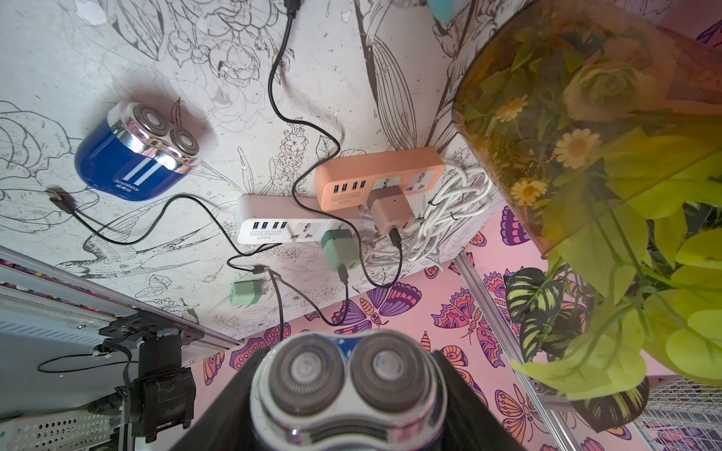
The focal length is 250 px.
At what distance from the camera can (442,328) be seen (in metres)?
0.767

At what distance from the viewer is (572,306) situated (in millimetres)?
270

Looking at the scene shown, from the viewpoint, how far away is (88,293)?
317 millimetres

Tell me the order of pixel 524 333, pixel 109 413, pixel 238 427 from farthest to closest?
pixel 109 413 > pixel 524 333 > pixel 238 427

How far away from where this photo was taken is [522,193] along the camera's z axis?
0.224m

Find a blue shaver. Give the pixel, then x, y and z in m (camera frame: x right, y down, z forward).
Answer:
(132, 156), at (-0.144, -0.040, 0.169)

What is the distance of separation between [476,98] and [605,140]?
0.109 meters

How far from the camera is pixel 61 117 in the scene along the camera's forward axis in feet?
0.545

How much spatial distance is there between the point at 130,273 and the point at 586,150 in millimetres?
471

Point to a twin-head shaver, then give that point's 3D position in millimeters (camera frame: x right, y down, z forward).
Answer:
(346, 375), at (-1, 38, 67)

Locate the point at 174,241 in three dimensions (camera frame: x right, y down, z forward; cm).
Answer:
(-20.5, 2.2, 29.8)

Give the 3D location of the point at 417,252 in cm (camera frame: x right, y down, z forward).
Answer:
(13.3, 5.7, 49.2)

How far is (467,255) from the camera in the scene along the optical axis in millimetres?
834

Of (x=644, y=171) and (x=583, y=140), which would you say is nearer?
(x=644, y=171)

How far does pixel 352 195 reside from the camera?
0.960 ft

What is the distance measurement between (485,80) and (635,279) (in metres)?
0.182

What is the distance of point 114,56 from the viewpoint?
15.1cm

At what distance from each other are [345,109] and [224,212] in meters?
0.172

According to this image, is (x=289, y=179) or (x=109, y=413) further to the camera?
(x=109, y=413)
